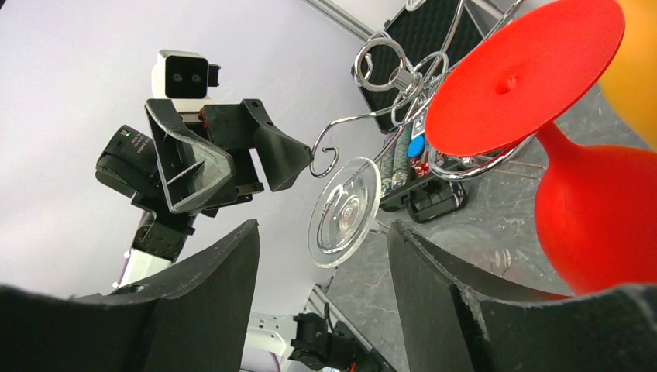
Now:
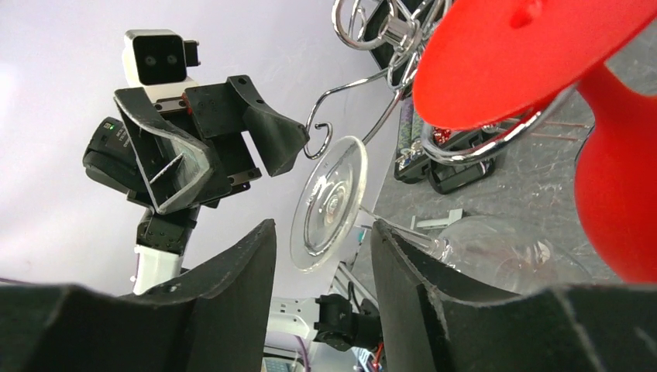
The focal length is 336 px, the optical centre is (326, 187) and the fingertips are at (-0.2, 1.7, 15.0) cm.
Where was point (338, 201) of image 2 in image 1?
[353, 210]
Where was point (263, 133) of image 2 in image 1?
[269, 152]
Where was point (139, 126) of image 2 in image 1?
[166, 132]
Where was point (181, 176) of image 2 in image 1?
[198, 180]
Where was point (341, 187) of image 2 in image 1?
[355, 199]
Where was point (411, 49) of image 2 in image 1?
[414, 95]
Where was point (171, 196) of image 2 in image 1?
[186, 197]
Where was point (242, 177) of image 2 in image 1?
[246, 189]
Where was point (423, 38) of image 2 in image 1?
[424, 87]
